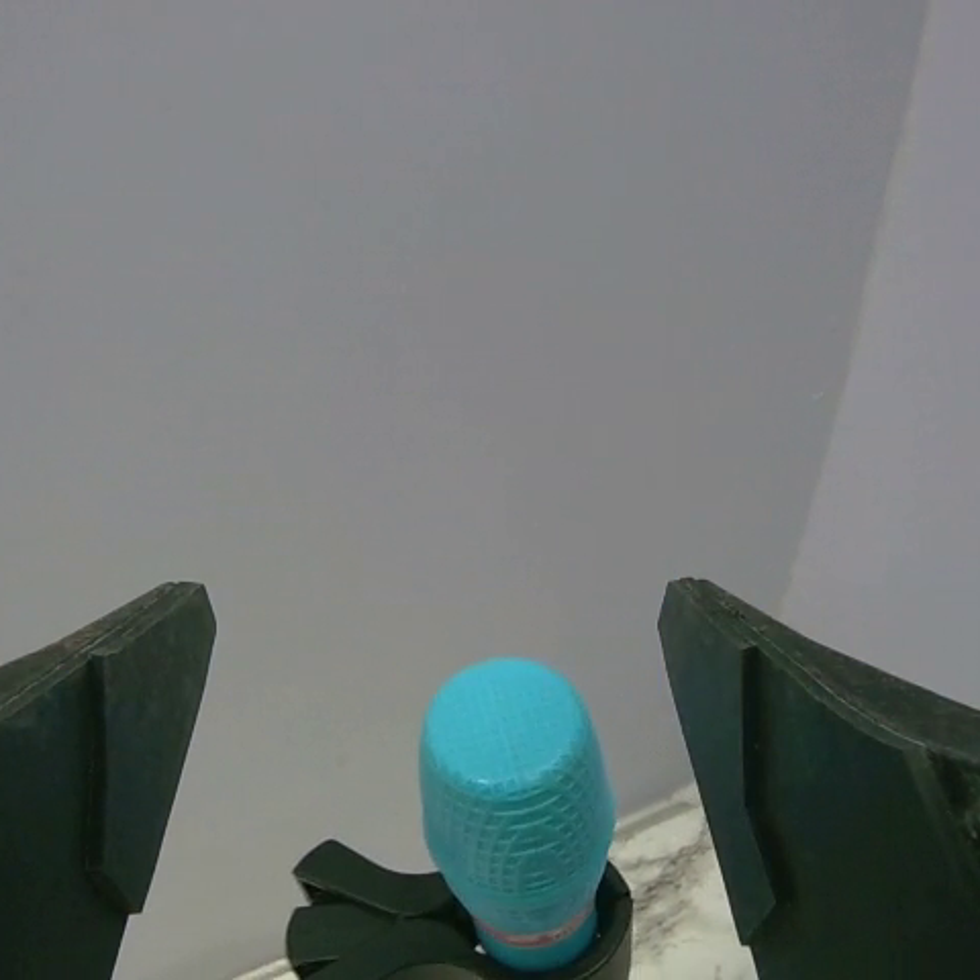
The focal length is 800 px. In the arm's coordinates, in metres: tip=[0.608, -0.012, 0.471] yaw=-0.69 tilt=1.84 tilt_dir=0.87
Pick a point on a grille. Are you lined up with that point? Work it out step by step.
Grille: pixel (507, 766)
Spot straight below the gripper: (447, 724)
Offset right in the image ≈ 0.012 m
Offset up in the image ≈ -0.010 m
Image right, in the arm's axes = (cos(yaw), sin(yaw)) = (cos(-0.69), sin(-0.69)) = (0.771, -0.637)
Image up, in the arm's axes = (-sin(yaw), cos(yaw)) = (0.637, 0.771)
Move = offset right * image right + offset up * image up = 0.012 * (0.771, -0.637) + (-0.010) * (0.637, 0.771) = (0.003, -0.015) m
New position = tip + move = (0.608, -0.012) + (0.003, -0.015) = (0.611, -0.027) m
Distance to move = sqrt(0.003^2 + (-0.015)^2) = 0.015 m
Lined up (within 0.02 m)? 0.015 < 0.02, so yes
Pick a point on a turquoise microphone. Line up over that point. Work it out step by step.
Turquoise microphone: pixel (513, 805)
Spot straight below the gripper: (447, 724)
Offset right in the image ≈ 0.013 m
Offset up in the image ≈ -0.016 m
Image right, in the arm's axes = (cos(yaw), sin(yaw)) = (cos(-0.69), sin(-0.69)) = (0.771, -0.637)
Image up, in the arm's axes = (-sin(yaw), cos(yaw)) = (0.637, 0.771)
Move = offset right * image right + offset up * image up = 0.013 * (0.771, -0.637) + (-0.016) * (0.637, 0.771) = (0.000, -0.021) m
New position = tip + move = (0.608, -0.012) + (0.000, -0.021) = (0.608, -0.033) m
Distance to move = sqrt(0.000^2 + (-0.021)^2) = 0.021 m
Lined up already (within 0.02 m)? 0.021 >= 0.02, so no
